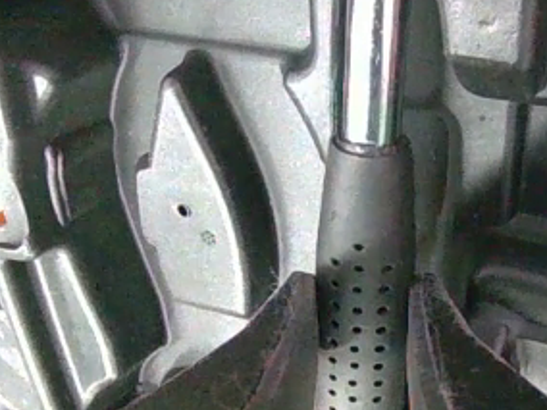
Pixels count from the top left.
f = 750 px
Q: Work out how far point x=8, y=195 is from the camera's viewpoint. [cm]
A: 16.8 cm from the camera.
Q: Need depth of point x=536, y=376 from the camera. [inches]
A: Estimated at 5.3 in.
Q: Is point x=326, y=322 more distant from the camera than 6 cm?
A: yes
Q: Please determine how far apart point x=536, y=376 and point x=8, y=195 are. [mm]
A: ~114 mm
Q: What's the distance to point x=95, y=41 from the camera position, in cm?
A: Point x=95, y=41 sits about 16.1 cm away.
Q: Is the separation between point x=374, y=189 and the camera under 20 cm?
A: yes
